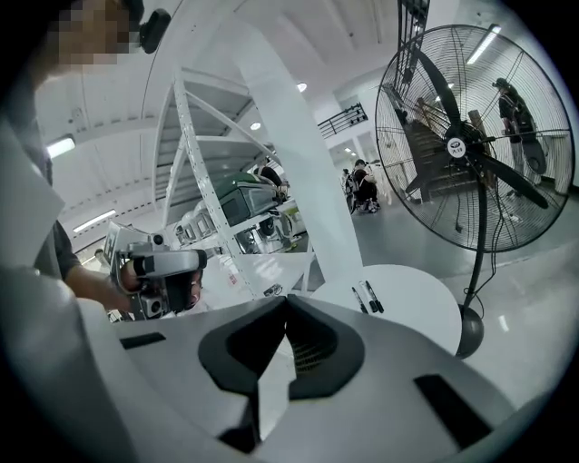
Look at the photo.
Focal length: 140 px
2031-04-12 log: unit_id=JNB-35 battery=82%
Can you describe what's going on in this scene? A fisheye view shows a large, bright indoor workspace with a high white ceiling, seen from behind a pair of dark gripper jaws. A person on the left is holding a handheld device, and a big black fan stands on the right near a round white table. More people and equipment are visible in the background.
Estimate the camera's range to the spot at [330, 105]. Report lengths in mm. That's 4132mm.
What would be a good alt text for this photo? Fisheye view past dark gripper jaws of a bright workshop with a large black fan, a round white table and several people.
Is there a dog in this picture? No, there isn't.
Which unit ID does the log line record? The log line records the unit ID JNB-35.
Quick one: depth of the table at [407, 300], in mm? Around 311mm.
